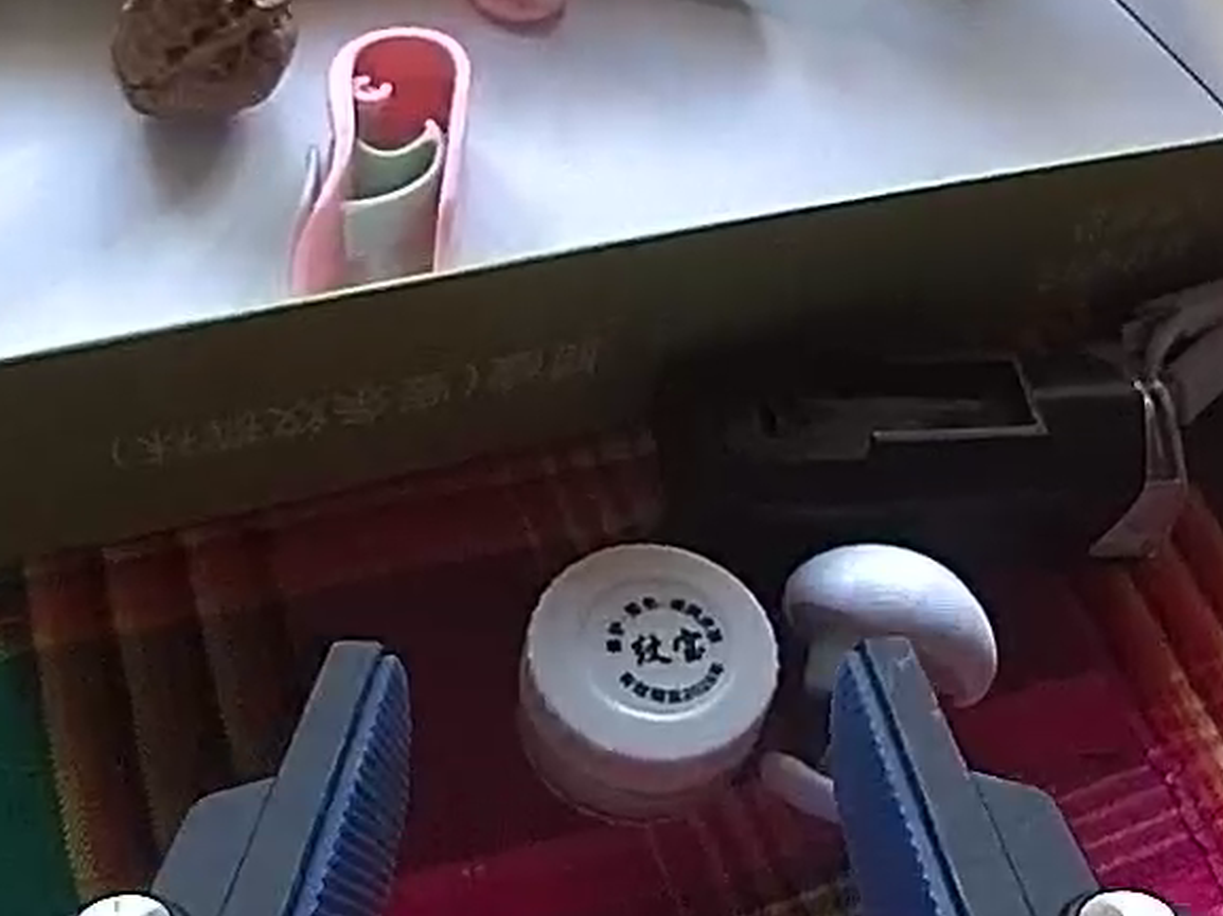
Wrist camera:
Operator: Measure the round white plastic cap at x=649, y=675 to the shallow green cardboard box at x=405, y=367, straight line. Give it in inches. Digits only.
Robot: 1.7
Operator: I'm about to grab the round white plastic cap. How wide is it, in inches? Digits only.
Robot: 1.1
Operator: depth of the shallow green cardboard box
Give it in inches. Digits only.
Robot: 5.7
